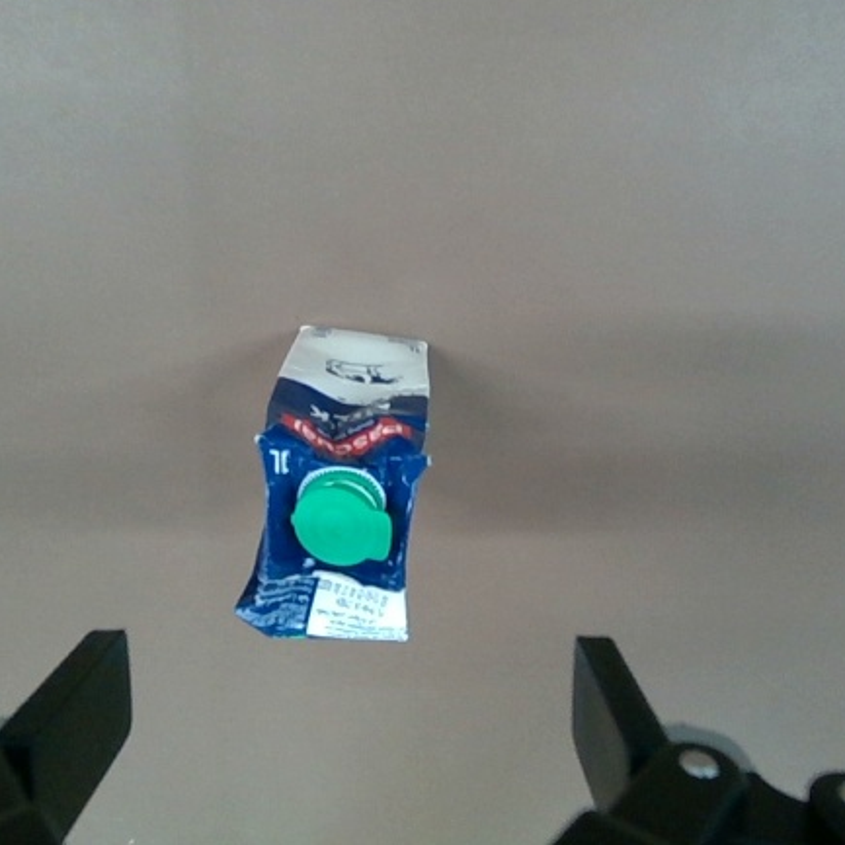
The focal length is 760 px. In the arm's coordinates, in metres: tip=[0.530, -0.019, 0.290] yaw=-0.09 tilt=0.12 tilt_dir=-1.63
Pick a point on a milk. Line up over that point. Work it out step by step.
Milk: pixel (336, 496)
Spot straight below the gripper: (373, 478)
Error right in the picture ~ -0.013 m
Error up in the picture ~ -0.003 m
Picture right, in the arm's axes = (cos(yaw), sin(yaw)) = (cos(-0.09), sin(-0.09)) = (0.996, -0.090)
Picture up, in the arm's axes = (-sin(yaw), cos(yaw)) = (0.090, 0.996)
Move = error right * picture right + error up * picture up = -0.013 * (0.996, -0.090) + (-0.003) * (0.090, 0.996) = (-0.013, -0.002) m
New position = tip + move = (0.530, -0.019) + (-0.013, -0.002) = (0.517, -0.021) m
Length of the move = sqrt((-0.013)**2 + (-0.002)**2) = 0.013 m
Lined up to begin with (within 0.02 m)? 0.013 < 0.02, so yes
